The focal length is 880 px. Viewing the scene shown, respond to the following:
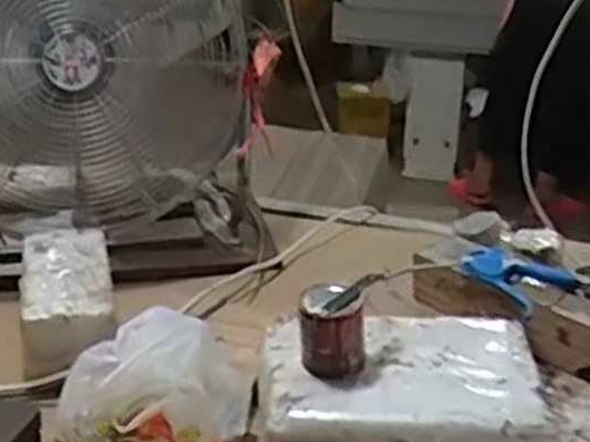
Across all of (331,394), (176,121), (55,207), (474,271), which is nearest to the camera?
(331,394)

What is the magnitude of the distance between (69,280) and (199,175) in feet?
1.325

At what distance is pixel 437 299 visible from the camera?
1.166 m

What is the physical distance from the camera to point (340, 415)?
827 millimetres

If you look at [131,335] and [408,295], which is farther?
[408,295]

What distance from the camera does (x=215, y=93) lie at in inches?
52.88

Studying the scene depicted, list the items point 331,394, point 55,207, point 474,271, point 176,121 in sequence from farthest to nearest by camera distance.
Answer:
1. point 176,121
2. point 55,207
3. point 474,271
4. point 331,394

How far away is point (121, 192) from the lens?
121.5 cm

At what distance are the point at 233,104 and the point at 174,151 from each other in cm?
16.4

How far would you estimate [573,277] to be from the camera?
1067mm

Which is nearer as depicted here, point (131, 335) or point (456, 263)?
point (131, 335)

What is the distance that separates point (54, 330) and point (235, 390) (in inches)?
8.74

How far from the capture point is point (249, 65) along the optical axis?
1282 millimetres

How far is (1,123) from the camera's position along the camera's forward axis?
3.864 feet

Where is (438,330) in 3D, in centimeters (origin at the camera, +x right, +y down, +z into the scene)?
(15.1, 11.5, 94.5)

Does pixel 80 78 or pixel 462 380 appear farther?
pixel 80 78

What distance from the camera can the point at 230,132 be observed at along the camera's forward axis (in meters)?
1.383

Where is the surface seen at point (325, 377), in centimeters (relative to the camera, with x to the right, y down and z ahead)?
(2.9, 15.3, 88.3)

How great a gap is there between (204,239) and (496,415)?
59.7 cm

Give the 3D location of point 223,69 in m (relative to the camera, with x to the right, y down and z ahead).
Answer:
(-0.107, -0.225, 1.302)

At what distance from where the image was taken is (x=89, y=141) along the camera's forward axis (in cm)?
115.4

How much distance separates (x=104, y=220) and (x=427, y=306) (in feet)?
1.517

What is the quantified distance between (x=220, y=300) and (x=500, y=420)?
1.436 feet
